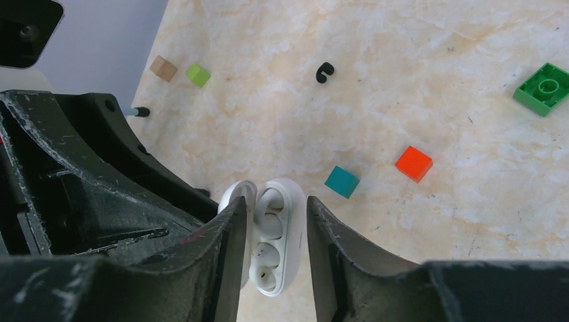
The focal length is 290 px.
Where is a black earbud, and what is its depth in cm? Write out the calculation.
Pixel: (327, 68)
Opposite edges: (316, 80), (331, 64)
Apparent size = √((331 - 316)² + (80 - 64)²) = 22 px
Physical size ≈ 2.7 cm
Depth = focal length × physical size / apparent size = 290 × 2.7 / 22 = 35.6 cm
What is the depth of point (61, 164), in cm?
12.2
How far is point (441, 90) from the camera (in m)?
0.308
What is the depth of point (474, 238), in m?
0.264
